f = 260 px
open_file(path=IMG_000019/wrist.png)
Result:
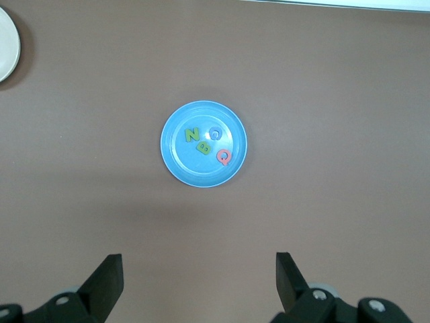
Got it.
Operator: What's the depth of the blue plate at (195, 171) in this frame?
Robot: 61.5 centimetres
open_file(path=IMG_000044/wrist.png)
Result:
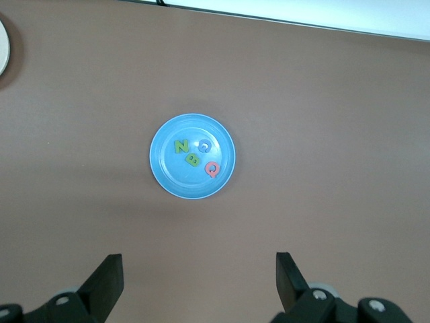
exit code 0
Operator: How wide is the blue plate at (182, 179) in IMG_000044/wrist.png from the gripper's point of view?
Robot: 20.0 centimetres
